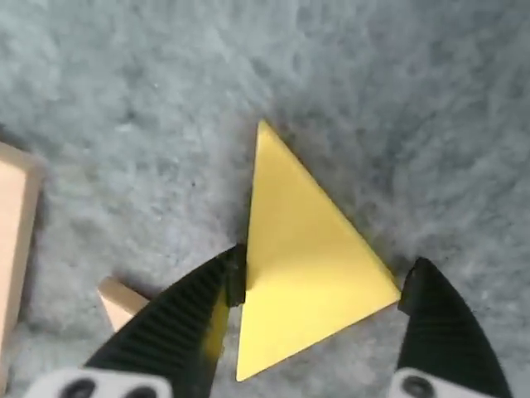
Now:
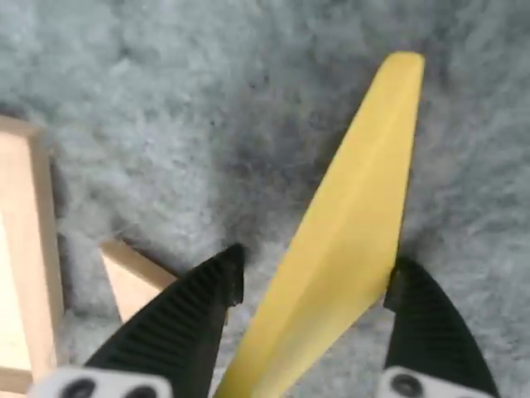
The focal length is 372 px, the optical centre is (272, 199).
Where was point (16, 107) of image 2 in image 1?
[22, 140]
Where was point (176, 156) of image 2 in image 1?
[156, 204]
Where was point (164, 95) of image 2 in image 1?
[156, 154]
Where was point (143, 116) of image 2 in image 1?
[134, 167]
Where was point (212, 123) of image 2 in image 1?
[193, 184]
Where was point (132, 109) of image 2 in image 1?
[126, 160]
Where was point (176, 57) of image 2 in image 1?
[174, 128]
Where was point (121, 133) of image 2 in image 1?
[111, 178]
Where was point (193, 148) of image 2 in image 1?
[172, 200]
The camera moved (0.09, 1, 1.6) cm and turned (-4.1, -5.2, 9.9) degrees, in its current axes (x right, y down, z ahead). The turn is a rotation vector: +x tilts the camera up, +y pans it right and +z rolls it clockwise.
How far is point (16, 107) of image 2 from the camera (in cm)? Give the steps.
Match in image 1: (22, 140)
Lens distortion: small
Without the rotation = (22, 140) rotated by (4.1, 5.2, -9.9) degrees = (58, 156)
Parallax in y = 156 − 107 = 49 px
Pixels from centre = 156 − 199 = -43 px
Depth = (focal length × move down − pixels from centre × move ahead) ÷ parallax = (372 × 1 − (-43) × 1.6) ÷ 49 = (372 − (-68.8)) ÷ 49 = 440.8 ÷ 49 = 9.0 cm
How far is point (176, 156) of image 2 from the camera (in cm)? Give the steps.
Match in image 1: (156, 204)
Lens distortion: small
Without the rotation = (156, 204) rotated by (4.1, 5.2, -9.9) degrees = (192, 194)
Parallax in y = 194 − 156 = 38 px
Pixels from centre = 194 − 199 = -5 px
Depth = (focal length × move down − pixels from centre × move ahead) ÷ parallax = (372 × 1 − (-5) × 1.6) ÷ 38 = (372 − (-8)) ÷ 38 = 380 ÷ 38 = 10.0 cm
